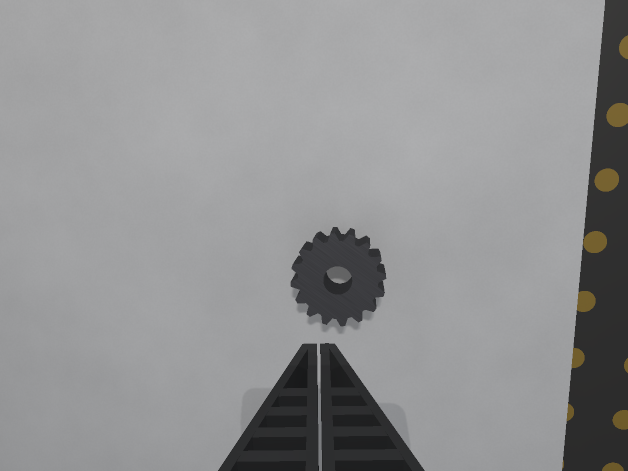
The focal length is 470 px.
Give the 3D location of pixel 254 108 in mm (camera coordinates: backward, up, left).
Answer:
(-200, 54, 25)

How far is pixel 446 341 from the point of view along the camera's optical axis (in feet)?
0.68

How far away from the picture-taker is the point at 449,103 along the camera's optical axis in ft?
0.63

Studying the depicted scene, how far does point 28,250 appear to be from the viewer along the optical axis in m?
0.22

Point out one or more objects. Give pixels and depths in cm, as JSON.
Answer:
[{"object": "gear", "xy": [332, 292], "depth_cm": 19.4}]

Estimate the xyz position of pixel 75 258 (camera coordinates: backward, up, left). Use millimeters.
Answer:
(-220, -11, 112)

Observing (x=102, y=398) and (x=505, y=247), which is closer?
(x=505, y=247)

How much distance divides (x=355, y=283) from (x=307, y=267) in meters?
0.02

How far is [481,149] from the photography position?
19.3cm

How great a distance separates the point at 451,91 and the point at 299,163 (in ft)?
0.23

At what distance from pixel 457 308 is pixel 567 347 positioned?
5.0 cm

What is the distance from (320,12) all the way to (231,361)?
15.8 cm

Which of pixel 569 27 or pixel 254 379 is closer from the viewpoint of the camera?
pixel 569 27

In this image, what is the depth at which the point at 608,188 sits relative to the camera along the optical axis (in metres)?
0.19

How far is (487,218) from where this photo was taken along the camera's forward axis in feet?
0.65

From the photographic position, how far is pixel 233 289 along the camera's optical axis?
0.21 metres

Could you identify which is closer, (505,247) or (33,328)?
(505,247)

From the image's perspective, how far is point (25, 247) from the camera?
0.728 ft
